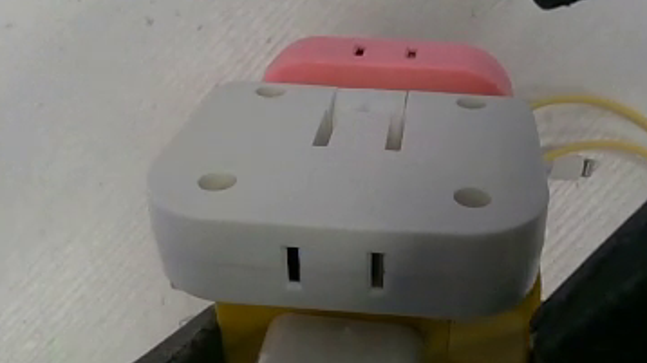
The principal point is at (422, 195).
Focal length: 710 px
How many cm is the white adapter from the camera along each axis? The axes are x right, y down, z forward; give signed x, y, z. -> -1.9, 0.0, 10.7
